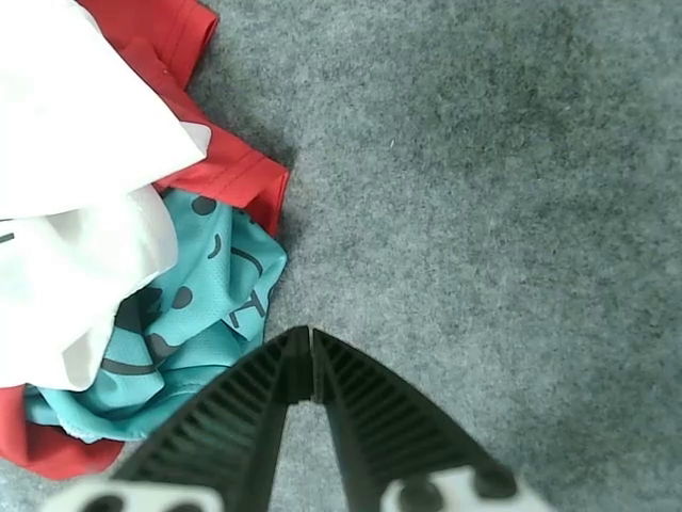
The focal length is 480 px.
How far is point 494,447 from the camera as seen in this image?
242 mm

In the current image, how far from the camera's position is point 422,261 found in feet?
0.757

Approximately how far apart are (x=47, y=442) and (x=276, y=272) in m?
0.124

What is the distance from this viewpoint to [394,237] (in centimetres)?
23.0

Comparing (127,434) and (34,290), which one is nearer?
(34,290)

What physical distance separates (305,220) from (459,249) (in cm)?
7.5

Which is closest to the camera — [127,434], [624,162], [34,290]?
[34,290]

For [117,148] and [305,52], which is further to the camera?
[305,52]

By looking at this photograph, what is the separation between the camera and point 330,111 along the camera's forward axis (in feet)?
0.728

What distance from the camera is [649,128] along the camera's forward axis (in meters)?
0.211

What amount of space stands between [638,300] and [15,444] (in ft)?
0.917

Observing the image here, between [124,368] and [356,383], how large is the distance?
116 mm

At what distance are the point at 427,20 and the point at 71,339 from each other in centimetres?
19.2

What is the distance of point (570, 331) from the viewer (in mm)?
230

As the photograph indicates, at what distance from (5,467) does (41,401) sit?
0.122 metres

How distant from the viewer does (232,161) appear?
194 mm

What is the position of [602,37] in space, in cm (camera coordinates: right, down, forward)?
(11.3, -9.4, 20.7)

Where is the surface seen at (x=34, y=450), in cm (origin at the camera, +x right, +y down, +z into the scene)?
(-13.0, 8.3, 20.5)

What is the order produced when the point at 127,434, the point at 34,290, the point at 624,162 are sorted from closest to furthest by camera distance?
the point at 34,290 < the point at 127,434 < the point at 624,162

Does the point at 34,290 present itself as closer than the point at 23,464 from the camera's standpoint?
Yes

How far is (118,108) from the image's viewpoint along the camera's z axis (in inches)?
6.76

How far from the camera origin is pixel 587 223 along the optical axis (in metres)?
0.221

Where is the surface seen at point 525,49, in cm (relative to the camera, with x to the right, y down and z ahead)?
(8.1, -9.0, 21.0)
